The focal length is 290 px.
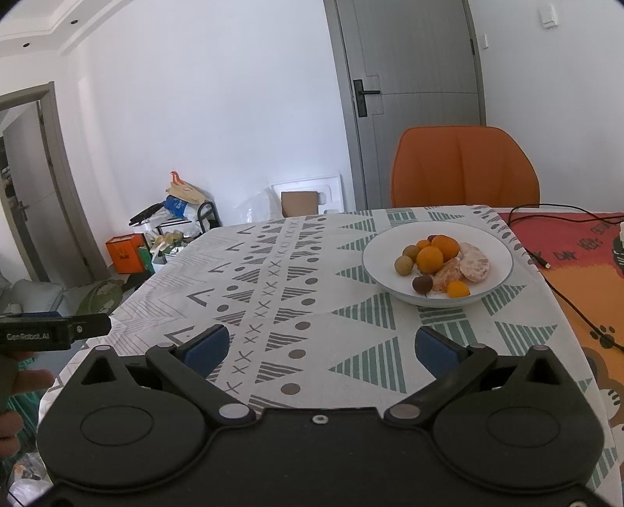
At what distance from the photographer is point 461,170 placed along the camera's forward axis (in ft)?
2.62

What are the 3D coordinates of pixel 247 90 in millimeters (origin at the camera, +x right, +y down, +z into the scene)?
(-468, -1071, 1607)

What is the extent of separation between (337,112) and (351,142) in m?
0.21

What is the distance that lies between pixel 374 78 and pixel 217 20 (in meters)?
1.13

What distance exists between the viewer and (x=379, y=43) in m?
1.35

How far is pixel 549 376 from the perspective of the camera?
61 mm

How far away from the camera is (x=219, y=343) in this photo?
0.377 ft

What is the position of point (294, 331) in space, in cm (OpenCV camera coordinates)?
(-3.1, 8.8, 34.1)

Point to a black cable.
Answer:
[573,305]

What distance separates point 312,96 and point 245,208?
2.679ft

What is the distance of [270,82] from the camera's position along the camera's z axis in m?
1.56

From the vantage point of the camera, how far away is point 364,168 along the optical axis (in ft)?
5.74

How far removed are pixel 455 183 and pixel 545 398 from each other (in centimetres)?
87.2

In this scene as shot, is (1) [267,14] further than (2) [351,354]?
Yes

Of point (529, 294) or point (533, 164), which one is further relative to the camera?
point (533, 164)

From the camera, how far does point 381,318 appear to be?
33.5cm

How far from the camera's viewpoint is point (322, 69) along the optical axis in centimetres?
148.8

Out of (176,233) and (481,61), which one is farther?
(176,233)
